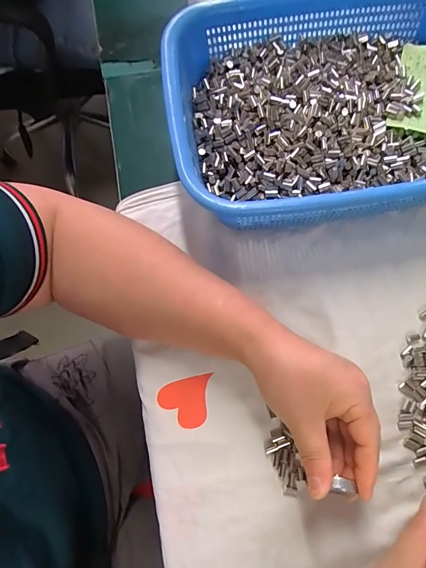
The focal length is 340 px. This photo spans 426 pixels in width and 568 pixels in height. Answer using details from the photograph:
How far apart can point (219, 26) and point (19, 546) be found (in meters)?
0.428

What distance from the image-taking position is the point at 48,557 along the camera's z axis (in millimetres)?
240

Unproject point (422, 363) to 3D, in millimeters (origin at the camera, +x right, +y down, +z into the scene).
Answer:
(182, 70, 266)

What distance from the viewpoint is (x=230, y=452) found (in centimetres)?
26.8

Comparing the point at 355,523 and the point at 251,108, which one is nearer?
the point at 355,523

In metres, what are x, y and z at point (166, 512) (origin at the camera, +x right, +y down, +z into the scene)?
(-0.035, 0.184, 0.263)

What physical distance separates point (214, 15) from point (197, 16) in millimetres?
15

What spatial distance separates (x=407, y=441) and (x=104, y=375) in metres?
0.368

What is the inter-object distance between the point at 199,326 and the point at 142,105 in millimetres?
266

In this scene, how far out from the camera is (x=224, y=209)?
0.259 meters

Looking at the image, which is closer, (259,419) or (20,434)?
(20,434)

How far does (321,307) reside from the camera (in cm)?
29.6

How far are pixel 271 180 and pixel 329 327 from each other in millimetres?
139

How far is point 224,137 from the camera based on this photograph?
0.314 meters

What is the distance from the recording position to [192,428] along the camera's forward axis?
0.912ft

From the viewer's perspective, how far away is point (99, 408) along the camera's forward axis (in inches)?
18.02

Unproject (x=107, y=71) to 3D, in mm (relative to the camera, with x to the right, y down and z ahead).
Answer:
(-109, -226, 411)

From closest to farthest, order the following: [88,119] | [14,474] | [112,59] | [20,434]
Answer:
[14,474] < [20,434] < [112,59] < [88,119]

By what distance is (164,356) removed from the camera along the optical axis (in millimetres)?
299

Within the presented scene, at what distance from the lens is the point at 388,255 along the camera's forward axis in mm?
299

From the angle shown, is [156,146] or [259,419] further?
[156,146]

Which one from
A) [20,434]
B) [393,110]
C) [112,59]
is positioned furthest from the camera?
[112,59]

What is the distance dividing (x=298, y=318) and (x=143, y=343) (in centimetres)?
13.8
